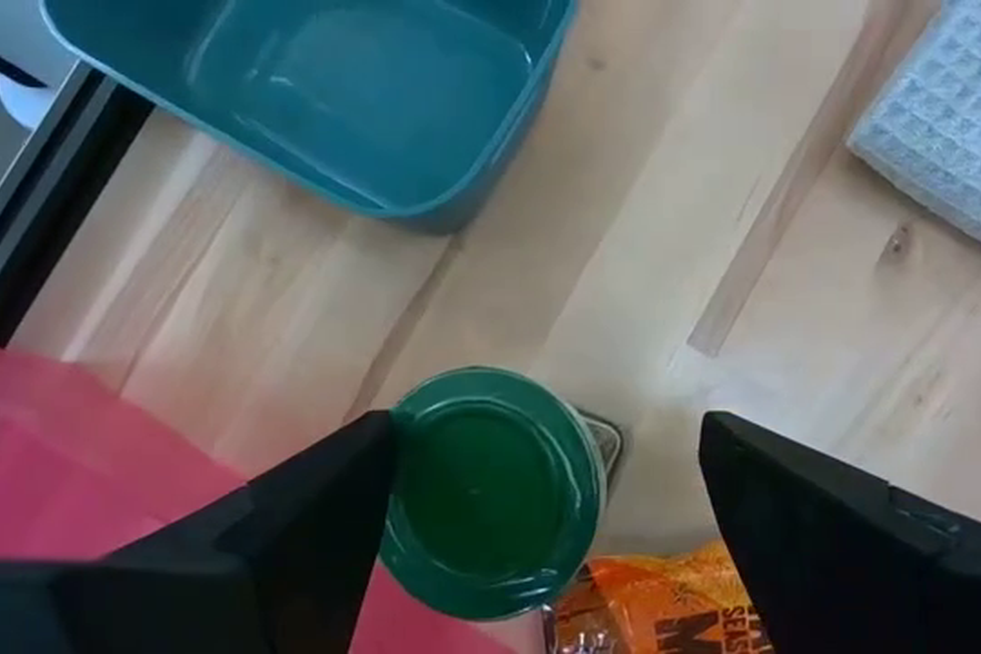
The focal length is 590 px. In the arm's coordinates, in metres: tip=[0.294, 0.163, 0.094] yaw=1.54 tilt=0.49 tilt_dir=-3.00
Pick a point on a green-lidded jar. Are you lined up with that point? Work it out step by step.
Green-lidded jar: at (487, 480)
Spot straight below the gripper: (550, 435)
Gap right in the image ≈ -0.011 m
Gap up in the image ≈ -0.007 m
Image right, in the arm's axes = (cos(yaw), sin(yaw)) = (cos(1.54), sin(1.54)) = (0.031, 1.000)
Image up, in the arm's axes = (-sin(yaw), cos(yaw)) = (-1.000, 0.031)
Move = gap right × image right + gap up × image up = -0.011 × (0.031, 1.000) + (-0.007) × (-1.000, 0.031) = (0.007, -0.011) m
Goal = tip + move = (0.294, 0.163) + (0.007, -0.011) = (0.301, 0.152) m
Distance to move = √(0.007² + (-0.011)²) = 0.013 m
Lined up (within 0.02 m)? 0.013 < 0.02, so yes
